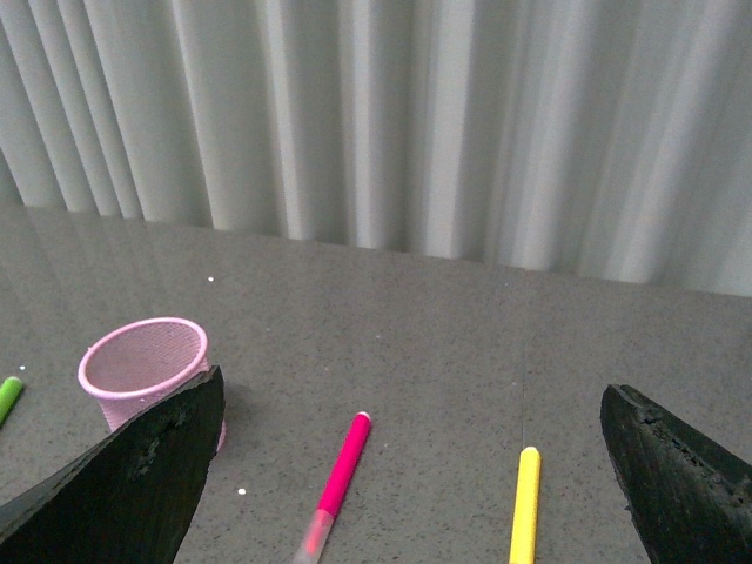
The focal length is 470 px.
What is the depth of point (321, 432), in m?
0.401
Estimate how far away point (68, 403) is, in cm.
43.2
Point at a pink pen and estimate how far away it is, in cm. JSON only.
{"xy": [342, 471], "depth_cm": 35.7}
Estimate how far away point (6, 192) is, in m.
0.857
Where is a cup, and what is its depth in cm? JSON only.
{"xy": [145, 366], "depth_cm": 38.6}
